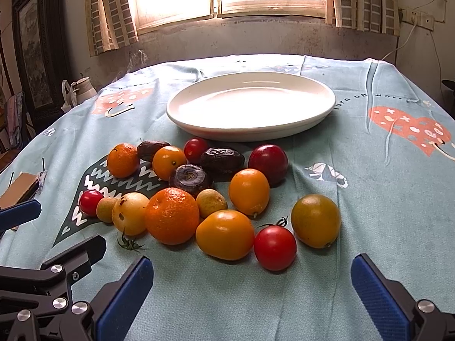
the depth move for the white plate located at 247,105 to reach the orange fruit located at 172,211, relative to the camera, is closer
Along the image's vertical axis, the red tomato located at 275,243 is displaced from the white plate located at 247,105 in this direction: down.
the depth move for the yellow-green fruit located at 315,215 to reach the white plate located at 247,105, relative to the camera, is farther
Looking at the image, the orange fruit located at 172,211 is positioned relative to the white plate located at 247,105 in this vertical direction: down.
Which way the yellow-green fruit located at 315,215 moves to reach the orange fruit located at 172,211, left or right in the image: left.
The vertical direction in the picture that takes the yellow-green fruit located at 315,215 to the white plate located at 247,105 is up.
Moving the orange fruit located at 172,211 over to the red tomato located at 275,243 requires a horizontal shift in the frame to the right.
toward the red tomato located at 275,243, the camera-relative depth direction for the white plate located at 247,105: closer
